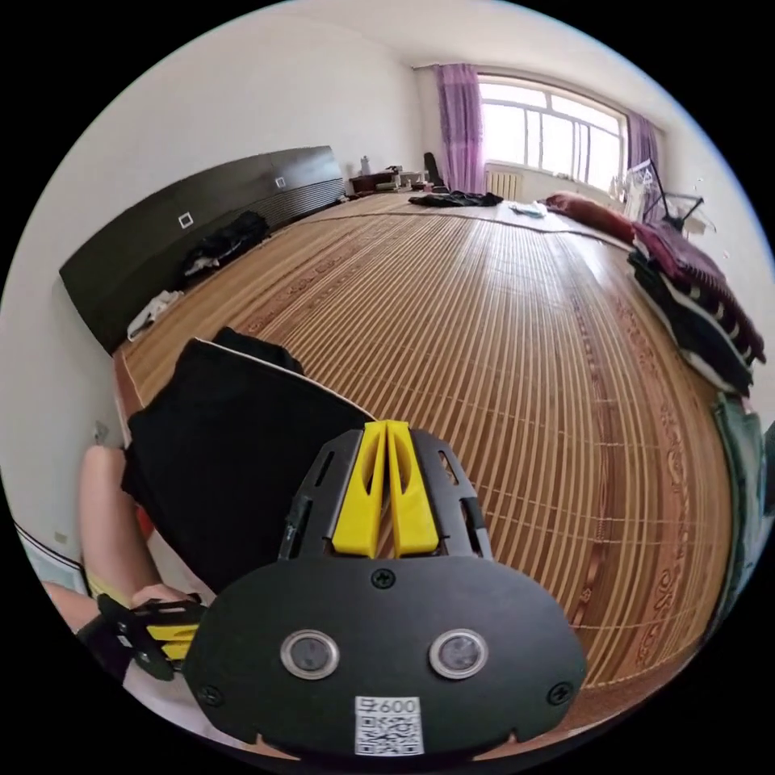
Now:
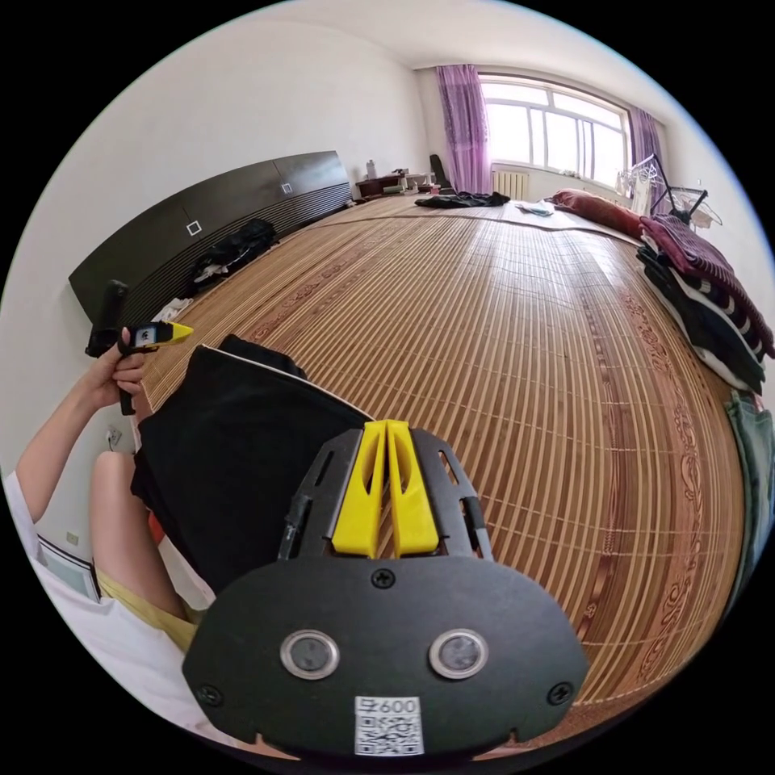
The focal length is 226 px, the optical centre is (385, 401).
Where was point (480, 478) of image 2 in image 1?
[478, 469]
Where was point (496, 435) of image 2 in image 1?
[492, 429]
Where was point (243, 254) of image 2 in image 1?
[235, 247]
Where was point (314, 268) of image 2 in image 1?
[308, 263]
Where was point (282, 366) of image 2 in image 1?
[278, 361]
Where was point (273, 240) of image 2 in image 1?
[265, 234]
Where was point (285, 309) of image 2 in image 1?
[279, 303]
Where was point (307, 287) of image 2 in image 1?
[301, 282]
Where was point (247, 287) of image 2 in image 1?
[239, 281]
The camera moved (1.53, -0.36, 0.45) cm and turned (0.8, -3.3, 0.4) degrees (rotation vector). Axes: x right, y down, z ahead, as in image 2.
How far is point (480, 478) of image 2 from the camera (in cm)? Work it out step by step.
In image 1: (478, 469)
Lens distortion: too large to triangulate
Estimated depth ≈ 22.7 cm
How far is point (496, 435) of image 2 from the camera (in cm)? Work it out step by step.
In image 1: (492, 429)
Lens distortion: too large to triangulate
Estimated depth ≈ 25.0 cm
